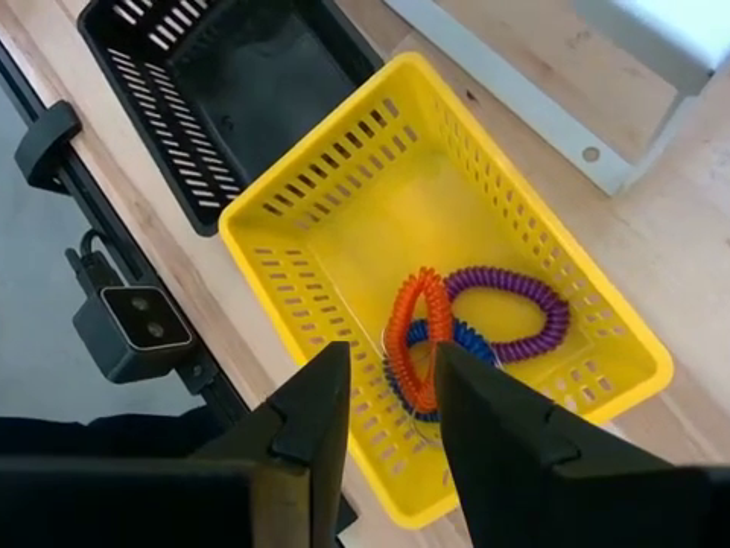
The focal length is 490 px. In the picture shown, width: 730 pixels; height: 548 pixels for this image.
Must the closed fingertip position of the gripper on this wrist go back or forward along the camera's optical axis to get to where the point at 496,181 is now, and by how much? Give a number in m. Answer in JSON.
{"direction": "forward", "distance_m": 0.089}

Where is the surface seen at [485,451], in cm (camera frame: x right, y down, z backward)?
(1.8, 2.7, -7.6)

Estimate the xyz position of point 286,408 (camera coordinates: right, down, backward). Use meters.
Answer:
(-0.012, 0.020, -0.073)

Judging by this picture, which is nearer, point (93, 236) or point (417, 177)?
point (417, 177)

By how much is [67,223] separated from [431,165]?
1538 millimetres

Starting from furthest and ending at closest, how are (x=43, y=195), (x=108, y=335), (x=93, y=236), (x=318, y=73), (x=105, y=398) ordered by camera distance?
(x=43, y=195)
(x=105, y=398)
(x=93, y=236)
(x=318, y=73)
(x=108, y=335)

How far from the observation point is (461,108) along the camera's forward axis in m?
0.188

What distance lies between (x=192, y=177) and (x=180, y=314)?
0.282 feet

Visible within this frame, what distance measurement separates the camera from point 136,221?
1.010ft

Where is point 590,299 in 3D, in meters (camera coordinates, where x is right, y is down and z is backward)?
(0.083, 0.009, -0.184)

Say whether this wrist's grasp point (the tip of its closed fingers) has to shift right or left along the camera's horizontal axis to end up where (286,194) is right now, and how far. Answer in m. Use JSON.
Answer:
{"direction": "left", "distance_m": 0.043}

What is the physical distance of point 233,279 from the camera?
283 millimetres

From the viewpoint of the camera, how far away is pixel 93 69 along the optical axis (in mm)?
328

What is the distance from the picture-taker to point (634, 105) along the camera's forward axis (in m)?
0.221

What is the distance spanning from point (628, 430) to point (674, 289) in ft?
0.205

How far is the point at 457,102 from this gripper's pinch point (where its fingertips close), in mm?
119

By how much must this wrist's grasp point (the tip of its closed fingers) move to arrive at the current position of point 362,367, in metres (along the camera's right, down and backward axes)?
(-0.007, 0.026, -0.128)

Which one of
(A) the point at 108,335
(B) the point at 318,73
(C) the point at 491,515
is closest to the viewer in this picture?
(C) the point at 491,515

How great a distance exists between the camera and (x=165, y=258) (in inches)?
11.78

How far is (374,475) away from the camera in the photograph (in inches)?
7.58

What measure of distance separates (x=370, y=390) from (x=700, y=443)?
138 mm

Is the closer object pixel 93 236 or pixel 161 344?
pixel 161 344

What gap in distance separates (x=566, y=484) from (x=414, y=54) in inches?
7.11

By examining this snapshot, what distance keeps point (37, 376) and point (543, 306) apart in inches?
66.88

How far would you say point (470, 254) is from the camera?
0.240 m

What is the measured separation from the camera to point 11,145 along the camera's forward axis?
1.566 metres

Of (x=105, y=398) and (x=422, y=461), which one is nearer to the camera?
(x=422, y=461)
